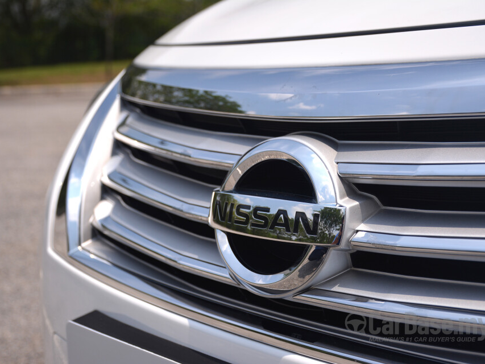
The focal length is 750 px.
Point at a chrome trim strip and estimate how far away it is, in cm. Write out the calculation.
Position in the image: (160, 251)
Opposite edges: (92, 221), (235, 284)
Apparent size = √((235 − 92)² + (284 − 221)²) = 156 px
True size ≈ 14.0 cm
Distance from the camera = focal length × true size / apparent size = 750 × 14.0 / 156 = 67.3 cm
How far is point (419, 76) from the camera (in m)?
0.55
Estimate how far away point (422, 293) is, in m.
0.54
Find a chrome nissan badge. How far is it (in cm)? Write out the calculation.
Position in the image: (277, 216)
Opposite edges: (266, 295), (287, 137)
Apparent size = √((287 − 266)² + (295 − 137)²) = 159 px
True size ≈ 12.2 cm
Distance from the camera = focal length × true size / apparent size = 750 × 12.2 / 159 = 57.5 cm
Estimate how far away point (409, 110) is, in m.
0.55
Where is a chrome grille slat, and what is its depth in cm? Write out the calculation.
Position in the image: (182, 141)
Opposite edges: (116, 129), (243, 153)
Apparent size = √((243 − 116)² + (153 − 129)²) = 129 px
True size ≈ 11.7 cm
Distance from the camera = focal length × true size / apparent size = 750 × 11.7 / 129 = 68.0 cm
